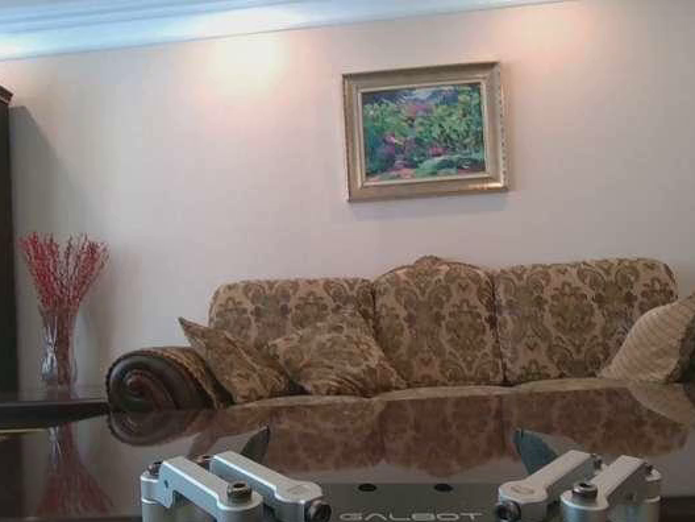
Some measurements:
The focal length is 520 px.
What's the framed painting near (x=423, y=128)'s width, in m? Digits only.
0.740
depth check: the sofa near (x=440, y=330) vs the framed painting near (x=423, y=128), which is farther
framed painting
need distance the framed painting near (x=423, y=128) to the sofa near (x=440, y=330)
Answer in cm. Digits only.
100.2
